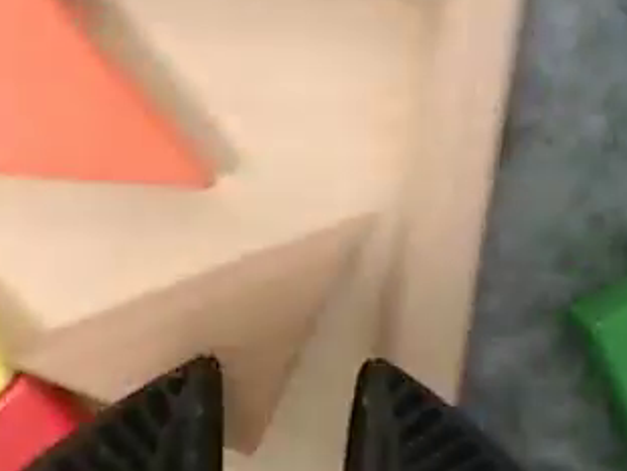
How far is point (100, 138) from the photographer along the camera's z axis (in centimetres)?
12.8

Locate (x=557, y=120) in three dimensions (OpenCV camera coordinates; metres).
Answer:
(0.036, -0.017, 0.140)

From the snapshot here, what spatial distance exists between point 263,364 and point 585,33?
69 millimetres

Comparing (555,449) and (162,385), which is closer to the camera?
(162,385)

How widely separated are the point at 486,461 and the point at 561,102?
0.191 ft

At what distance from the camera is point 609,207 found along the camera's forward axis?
0.475 feet

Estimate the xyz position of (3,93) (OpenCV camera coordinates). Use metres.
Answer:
(-0.043, -0.019, 0.124)

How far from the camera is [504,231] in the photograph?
0.469 feet

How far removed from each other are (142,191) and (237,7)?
30 millimetres

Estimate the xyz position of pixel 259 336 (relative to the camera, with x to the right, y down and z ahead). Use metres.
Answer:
(-0.008, 0.016, 0.142)

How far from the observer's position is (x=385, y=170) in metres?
0.139

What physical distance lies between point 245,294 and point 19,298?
34 mm

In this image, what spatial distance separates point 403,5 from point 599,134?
0.036m

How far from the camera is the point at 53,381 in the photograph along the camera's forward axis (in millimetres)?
138

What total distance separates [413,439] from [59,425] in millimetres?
54

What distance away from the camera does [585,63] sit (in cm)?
13.8

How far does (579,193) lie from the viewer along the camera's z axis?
14.3 cm

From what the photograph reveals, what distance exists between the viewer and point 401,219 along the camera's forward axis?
140 mm

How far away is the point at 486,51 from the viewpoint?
13.1 centimetres
